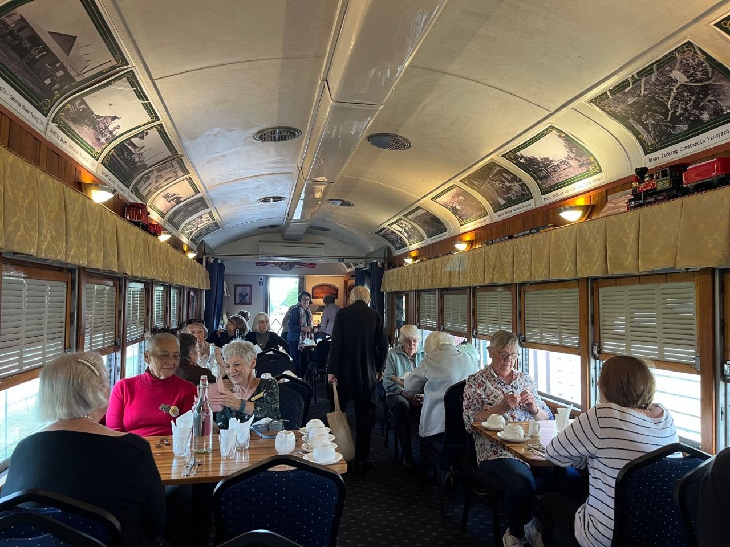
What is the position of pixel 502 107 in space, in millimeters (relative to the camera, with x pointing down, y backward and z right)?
(-1360, -4129, 1130)

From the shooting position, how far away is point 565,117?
4.02 m

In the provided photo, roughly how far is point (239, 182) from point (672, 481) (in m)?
6.27

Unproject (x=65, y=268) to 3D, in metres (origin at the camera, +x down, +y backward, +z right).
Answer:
(-0.04, -4.03, -2.40)

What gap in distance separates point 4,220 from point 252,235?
33.1 ft

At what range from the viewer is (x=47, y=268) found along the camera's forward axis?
3703 mm

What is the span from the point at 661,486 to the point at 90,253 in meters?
3.84

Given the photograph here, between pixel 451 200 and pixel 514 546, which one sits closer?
pixel 514 546

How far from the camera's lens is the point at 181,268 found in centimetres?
798

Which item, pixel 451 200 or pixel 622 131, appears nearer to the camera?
pixel 622 131

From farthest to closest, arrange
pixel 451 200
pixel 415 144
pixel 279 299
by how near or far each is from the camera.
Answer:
pixel 279 299, pixel 451 200, pixel 415 144

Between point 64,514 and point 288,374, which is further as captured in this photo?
point 288,374

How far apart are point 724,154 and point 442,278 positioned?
4933 mm

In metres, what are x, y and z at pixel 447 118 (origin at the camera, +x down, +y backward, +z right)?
(-1.40, -4.54, 0.74)

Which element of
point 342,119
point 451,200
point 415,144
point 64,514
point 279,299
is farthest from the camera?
point 279,299

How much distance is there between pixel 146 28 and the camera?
2916 mm

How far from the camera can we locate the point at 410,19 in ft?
8.68

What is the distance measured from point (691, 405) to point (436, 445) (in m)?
1.86

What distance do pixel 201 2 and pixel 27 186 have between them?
139 cm

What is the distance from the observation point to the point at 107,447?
1713 millimetres

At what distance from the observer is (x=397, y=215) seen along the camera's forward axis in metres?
8.84

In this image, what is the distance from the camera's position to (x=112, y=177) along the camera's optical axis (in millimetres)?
4637

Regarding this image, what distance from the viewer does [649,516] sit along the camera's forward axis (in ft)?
6.76
